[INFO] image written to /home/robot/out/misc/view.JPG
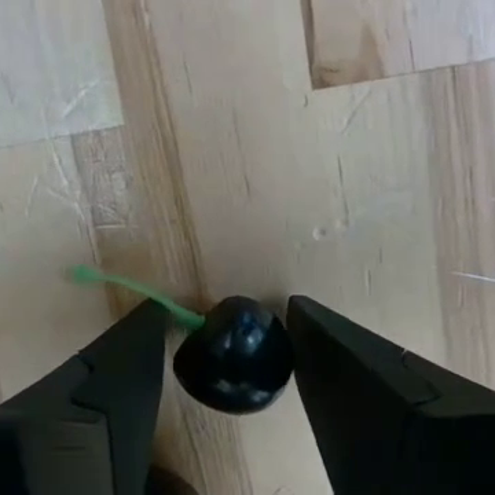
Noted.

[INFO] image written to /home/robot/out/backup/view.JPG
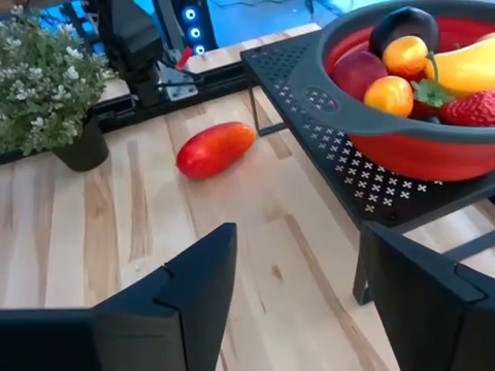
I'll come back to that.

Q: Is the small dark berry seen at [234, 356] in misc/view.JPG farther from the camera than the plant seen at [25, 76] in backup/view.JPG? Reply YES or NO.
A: NO.
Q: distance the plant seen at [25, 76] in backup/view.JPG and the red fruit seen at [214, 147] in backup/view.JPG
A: 9.1 inches.
